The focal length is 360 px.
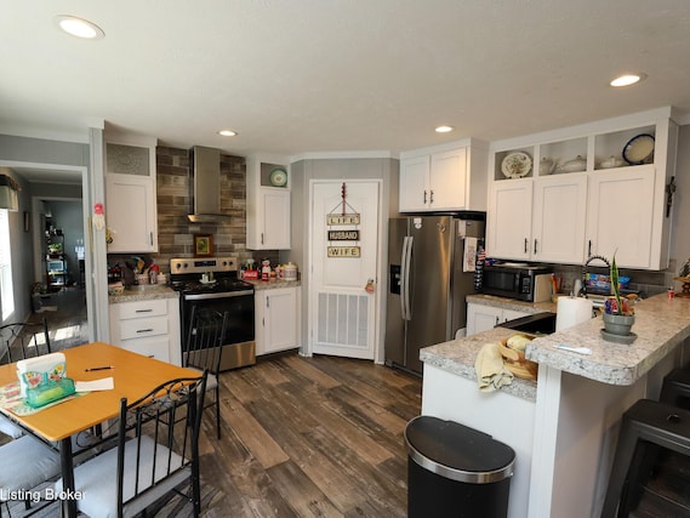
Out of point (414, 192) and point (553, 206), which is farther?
point (414, 192)

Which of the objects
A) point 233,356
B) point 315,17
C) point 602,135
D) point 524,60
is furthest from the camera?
point 233,356

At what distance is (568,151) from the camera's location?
10.6ft

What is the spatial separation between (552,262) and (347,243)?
77.4 inches

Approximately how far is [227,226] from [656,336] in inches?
153

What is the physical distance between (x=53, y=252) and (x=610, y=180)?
28.7 feet

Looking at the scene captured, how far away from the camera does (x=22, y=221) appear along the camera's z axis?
17.6 feet

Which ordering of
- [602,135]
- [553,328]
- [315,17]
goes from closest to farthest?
[315,17] < [553,328] < [602,135]

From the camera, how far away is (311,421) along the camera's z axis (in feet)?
9.06

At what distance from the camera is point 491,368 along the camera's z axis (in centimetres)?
145

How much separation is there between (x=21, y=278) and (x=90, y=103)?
418cm

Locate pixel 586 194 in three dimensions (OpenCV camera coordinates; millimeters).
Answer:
(1938, -517, 2968)

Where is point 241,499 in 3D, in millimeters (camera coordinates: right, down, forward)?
(-560, 1300, 1960)

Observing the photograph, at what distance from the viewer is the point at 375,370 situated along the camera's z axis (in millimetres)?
3798

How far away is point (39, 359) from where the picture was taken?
161cm

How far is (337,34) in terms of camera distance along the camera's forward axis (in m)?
1.60

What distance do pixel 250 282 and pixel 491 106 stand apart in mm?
2908

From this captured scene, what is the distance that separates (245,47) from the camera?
67.7 inches

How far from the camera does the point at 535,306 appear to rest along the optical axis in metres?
3.03

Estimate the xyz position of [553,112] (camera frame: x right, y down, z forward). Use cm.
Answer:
(148, -104, 262)

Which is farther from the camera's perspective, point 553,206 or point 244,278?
point 244,278

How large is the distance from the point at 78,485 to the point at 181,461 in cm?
39

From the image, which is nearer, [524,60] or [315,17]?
[315,17]
